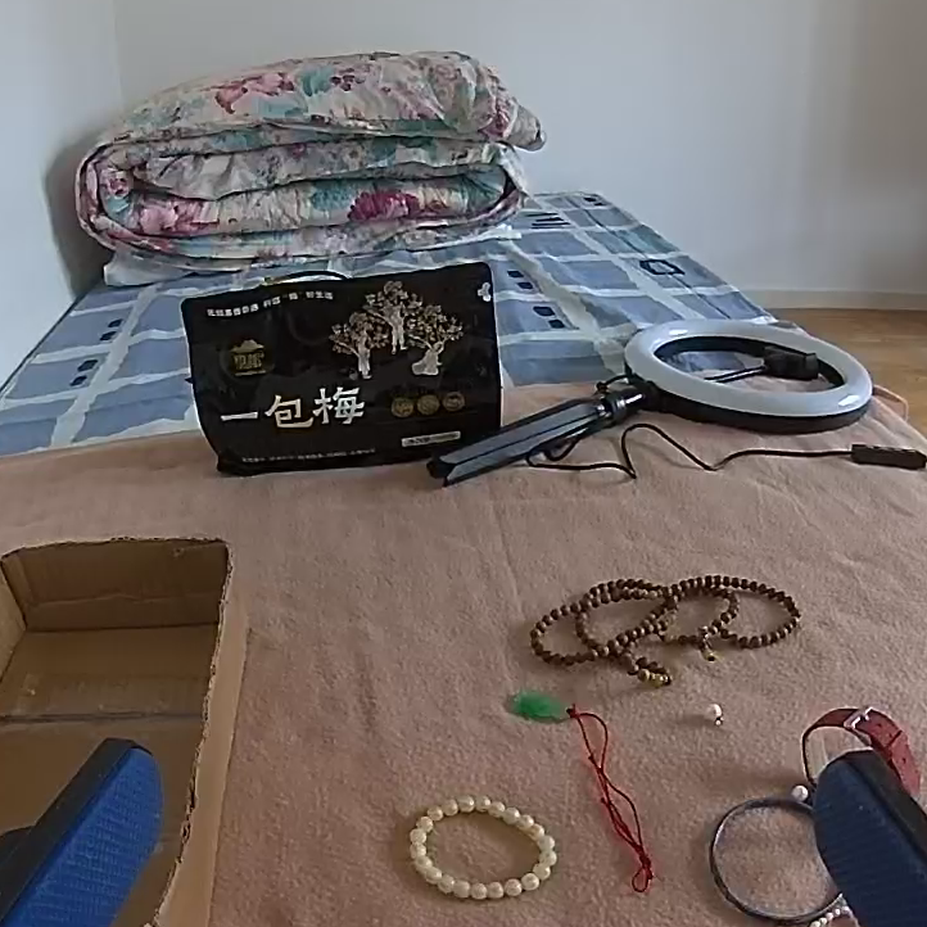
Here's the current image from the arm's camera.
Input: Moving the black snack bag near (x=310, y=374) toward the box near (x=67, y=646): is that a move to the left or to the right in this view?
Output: Left.
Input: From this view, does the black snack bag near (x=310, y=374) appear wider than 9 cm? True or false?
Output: True.
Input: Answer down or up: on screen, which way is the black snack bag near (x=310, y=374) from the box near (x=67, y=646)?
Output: Up.
